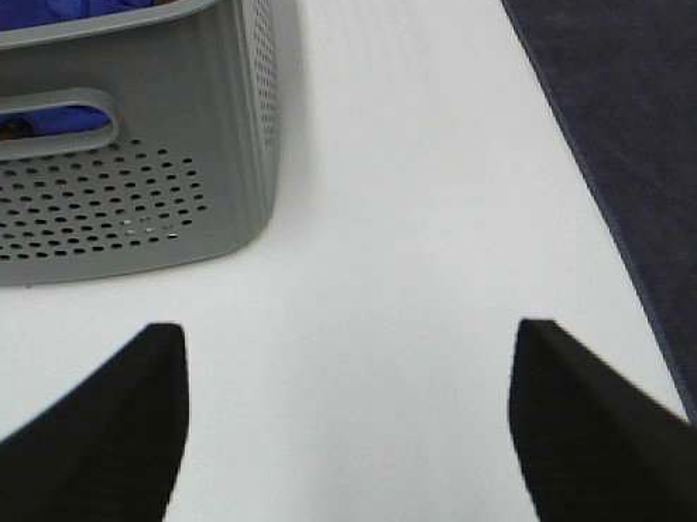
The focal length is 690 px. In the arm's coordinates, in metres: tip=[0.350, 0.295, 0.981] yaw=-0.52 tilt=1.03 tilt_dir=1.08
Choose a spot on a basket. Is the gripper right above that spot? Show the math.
Basket: pixel (112, 162)
Going straight down, the gripper lands: below the picture
Offset right in the picture ≈ -0.117 m
Offset up in the picture ≈ 0.170 m
Picture right, in the arm's axes = (cos(yaw), sin(yaw)) = (cos(-0.52), sin(-0.52)) = (0.868, -0.497)
Picture up, in the arm's axes = (-sin(yaw), cos(yaw)) = (0.497, 0.868)
Move = offset right · picture right + offset up · picture up = -0.117 · (0.868, -0.497) + 0.170 · (0.497, 0.868) = (-0.017, 0.206) m
Goal = tip + move = (0.350, 0.295) + (-0.017, 0.206) = (0.333, 0.501) m
Distance to move = √((-0.017)² + 0.206²) = 0.207 m
Lined up (within 0.02 m)? 0.207 ≥ 0.02, so no
